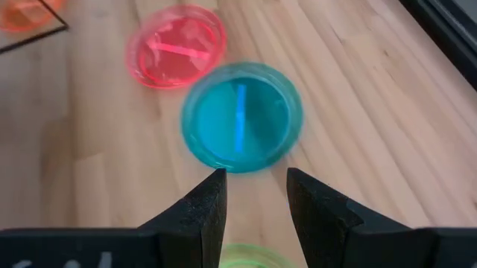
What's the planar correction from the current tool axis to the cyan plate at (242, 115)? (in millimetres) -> 3 mm left / 34 mm down
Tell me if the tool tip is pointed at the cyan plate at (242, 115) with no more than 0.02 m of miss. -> no
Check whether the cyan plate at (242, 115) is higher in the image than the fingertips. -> yes
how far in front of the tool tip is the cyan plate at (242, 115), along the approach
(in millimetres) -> about 221 mm
